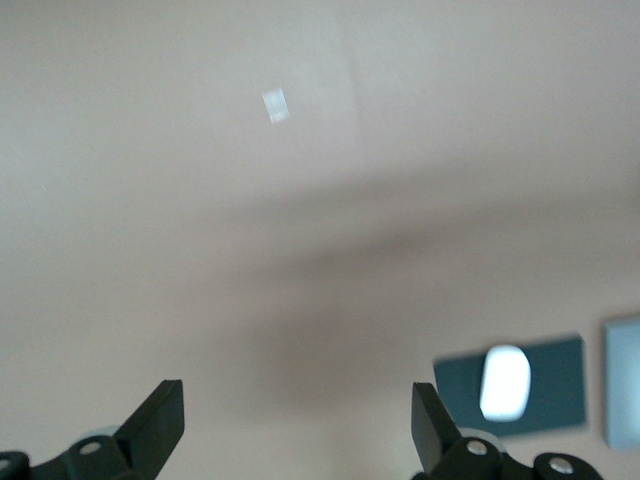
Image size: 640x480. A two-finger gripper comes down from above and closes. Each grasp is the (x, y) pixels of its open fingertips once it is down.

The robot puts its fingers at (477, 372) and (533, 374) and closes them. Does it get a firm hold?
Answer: Yes

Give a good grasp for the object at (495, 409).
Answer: [[474, 377], [534, 379]]

